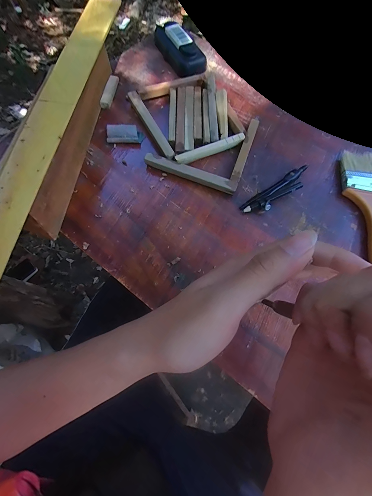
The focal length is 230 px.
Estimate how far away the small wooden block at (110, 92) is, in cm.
34.5
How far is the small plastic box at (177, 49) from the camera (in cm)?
36.8
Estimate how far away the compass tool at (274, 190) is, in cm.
29.2
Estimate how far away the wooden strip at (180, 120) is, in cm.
32.4
